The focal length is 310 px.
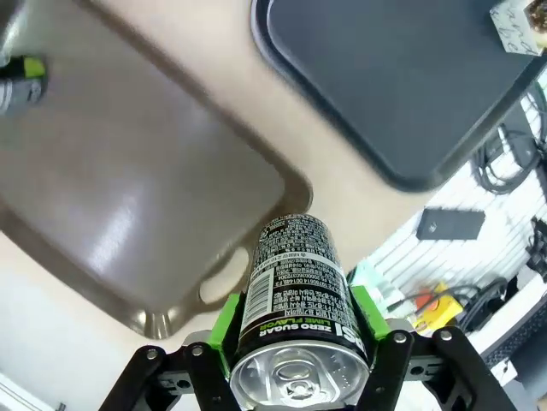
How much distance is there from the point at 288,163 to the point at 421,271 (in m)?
0.447

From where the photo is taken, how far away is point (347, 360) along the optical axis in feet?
0.301

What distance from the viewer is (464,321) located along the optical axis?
59.4cm

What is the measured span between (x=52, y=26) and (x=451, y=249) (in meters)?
0.720

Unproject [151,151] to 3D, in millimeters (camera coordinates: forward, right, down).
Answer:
(270, -121, -66)

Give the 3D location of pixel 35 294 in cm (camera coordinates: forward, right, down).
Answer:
(34.7, -36.1, 10.9)

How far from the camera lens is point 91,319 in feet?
1.234

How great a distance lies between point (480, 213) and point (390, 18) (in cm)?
45.0

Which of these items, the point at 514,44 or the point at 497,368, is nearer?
the point at 514,44

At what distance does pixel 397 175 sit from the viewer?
30.6 cm

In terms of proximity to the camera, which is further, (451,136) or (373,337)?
(451,136)

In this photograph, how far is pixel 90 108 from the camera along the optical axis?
9.47 inches

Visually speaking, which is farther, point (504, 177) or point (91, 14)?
point (504, 177)

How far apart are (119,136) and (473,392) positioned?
0.311 metres

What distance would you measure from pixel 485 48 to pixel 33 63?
45.5 centimetres

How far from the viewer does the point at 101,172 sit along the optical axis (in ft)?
0.897

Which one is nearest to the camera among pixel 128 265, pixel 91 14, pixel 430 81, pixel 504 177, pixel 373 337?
pixel 373 337

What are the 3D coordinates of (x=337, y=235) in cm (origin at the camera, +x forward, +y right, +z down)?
(34.1, 6.4, 1.6)

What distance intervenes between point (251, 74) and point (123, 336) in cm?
39.1

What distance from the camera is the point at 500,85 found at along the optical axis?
0.866 feet

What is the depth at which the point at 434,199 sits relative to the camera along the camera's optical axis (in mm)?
498

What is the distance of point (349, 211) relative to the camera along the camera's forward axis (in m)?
0.326

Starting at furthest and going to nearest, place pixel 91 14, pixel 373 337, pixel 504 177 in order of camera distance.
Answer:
pixel 504 177 → pixel 91 14 → pixel 373 337
